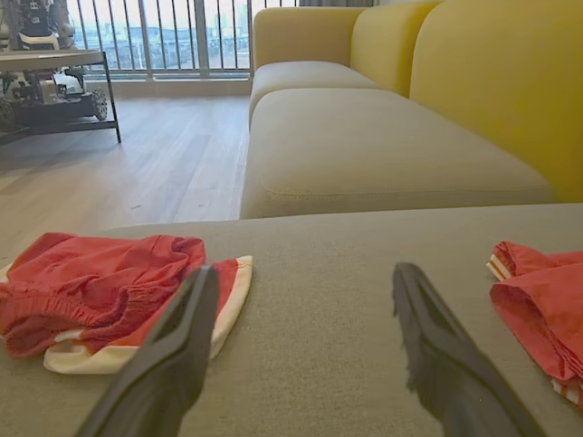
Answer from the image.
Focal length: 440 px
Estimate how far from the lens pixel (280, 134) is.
105.0 centimeters
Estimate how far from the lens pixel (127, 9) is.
373.9 centimeters
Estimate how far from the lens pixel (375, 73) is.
221.2 centimeters
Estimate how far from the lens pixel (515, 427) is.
6.2 centimeters
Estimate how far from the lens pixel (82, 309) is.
32.5 centimeters
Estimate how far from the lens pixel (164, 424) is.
7.2 centimeters
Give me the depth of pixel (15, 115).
260.7 centimeters
